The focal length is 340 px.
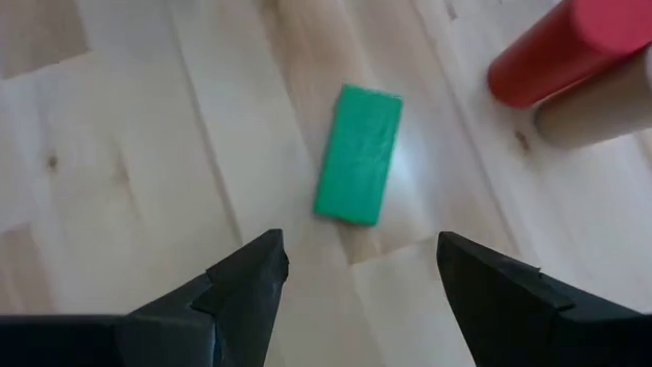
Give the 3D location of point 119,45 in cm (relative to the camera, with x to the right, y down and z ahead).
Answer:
(-10.7, -7.2, 17.8)

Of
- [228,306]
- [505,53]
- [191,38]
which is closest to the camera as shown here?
[228,306]

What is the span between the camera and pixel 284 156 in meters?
0.17

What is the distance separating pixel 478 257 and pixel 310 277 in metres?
0.09

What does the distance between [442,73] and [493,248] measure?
0.09 metres

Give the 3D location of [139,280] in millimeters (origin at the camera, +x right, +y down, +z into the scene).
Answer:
(-90, 47, 164)

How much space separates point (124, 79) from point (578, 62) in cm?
20.2

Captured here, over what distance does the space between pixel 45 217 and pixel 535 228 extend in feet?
0.79

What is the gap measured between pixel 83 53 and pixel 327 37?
12.7 centimetres

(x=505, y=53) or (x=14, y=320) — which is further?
(x=505, y=53)

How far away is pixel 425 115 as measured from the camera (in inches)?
6.66

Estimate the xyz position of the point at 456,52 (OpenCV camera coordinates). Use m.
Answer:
(0.067, -0.067, 0.172)

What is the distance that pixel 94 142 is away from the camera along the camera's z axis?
0.17 meters

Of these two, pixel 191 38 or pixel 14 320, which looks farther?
pixel 191 38

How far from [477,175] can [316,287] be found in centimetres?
9.5

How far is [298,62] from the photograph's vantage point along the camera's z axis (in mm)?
174

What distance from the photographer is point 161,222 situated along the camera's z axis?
0.17 m

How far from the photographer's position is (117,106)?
0.17 metres

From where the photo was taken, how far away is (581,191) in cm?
16.3

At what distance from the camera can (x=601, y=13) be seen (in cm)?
11.0

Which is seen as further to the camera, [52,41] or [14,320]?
[52,41]

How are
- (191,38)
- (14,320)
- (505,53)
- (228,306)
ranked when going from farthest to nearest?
1. (191,38)
2. (505,53)
3. (228,306)
4. (14,320)

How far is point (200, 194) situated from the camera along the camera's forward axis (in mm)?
168
